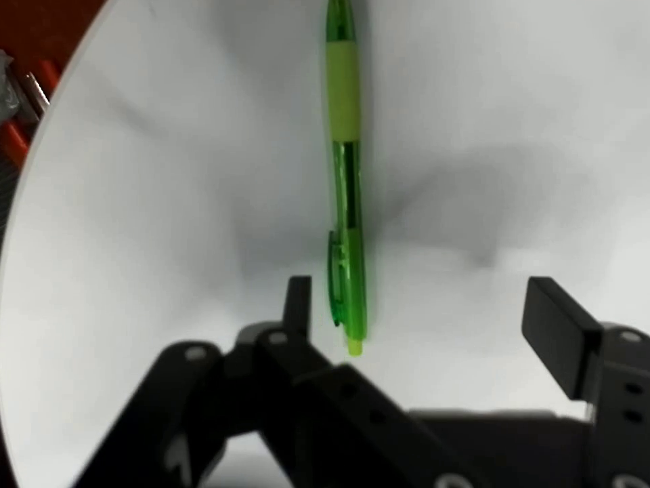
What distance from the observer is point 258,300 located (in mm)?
210

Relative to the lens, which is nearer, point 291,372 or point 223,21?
point 291,372

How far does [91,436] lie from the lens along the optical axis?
233 mm

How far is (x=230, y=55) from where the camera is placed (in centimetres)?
16.6

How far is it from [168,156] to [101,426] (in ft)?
0.44

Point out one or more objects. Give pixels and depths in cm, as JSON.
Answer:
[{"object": "pen", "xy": [345, 183], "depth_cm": 18.5}]

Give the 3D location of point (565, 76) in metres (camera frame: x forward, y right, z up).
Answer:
(0.179, 0.087, 0.060)

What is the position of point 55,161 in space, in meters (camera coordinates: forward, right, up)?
(0.168, -0.091, 0.028)

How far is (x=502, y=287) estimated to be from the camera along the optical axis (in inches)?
8.46

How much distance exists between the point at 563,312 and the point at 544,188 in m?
0.08

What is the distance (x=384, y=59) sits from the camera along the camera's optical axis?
0.17 meters

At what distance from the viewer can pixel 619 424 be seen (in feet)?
0.27

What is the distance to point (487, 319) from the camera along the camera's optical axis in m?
0.22

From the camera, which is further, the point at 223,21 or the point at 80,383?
the point at 80,383

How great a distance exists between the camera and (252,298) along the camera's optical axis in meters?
0.21

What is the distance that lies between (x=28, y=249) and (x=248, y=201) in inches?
3.23

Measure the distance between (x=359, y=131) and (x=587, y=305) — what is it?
0.426ft

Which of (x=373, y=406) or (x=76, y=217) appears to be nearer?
(x=373, y=406)
